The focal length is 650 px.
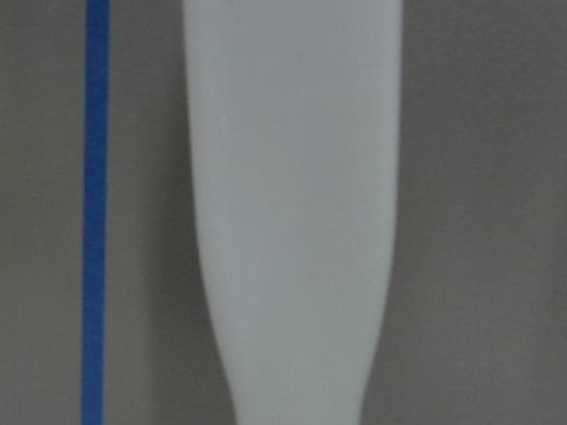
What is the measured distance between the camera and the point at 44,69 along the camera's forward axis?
26.9 centimetres

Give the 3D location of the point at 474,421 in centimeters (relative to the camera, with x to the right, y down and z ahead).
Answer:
(7.6, 8.4, 26.1)

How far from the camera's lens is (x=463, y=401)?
26.1 cm

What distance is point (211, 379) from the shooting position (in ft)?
0.886

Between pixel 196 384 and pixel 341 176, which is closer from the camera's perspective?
pixel 341 176

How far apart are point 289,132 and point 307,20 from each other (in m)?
0.024

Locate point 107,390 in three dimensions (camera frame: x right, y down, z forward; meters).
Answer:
(-0.076, 0.077, 0.274)

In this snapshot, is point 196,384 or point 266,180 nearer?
point 266,180

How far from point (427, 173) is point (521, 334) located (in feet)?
0.238

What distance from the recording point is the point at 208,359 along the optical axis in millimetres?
270

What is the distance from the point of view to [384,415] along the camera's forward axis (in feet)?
0.867

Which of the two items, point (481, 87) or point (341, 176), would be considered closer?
point (341, 176)

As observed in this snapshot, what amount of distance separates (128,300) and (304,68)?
0.163 m

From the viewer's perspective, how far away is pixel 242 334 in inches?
5.55

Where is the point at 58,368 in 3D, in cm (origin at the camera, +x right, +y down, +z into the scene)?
(-9.9, 6.8, 27.6)

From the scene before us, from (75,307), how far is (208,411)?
0.073 metres

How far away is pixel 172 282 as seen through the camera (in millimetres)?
269

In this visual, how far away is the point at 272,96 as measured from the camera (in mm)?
140

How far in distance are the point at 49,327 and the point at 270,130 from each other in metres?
0.181

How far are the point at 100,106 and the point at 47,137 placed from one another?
0.088 feet

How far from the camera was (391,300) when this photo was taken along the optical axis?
262 mm
